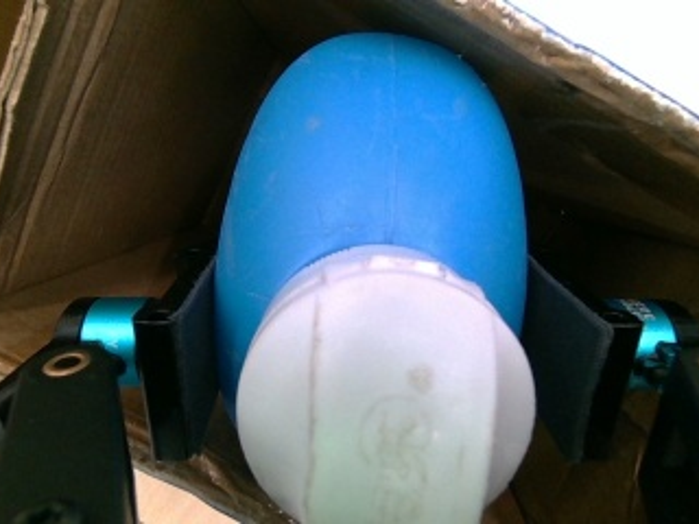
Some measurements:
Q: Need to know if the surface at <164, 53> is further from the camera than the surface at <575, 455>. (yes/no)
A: yes
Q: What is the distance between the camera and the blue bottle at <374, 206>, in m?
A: around 0.075 m
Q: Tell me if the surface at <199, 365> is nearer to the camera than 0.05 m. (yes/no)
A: no
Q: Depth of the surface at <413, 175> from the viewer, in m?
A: around 0.077 m
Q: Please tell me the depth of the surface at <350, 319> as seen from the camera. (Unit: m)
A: around 0.058 m
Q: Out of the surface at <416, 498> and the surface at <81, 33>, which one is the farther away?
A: the surface at <81, 33>
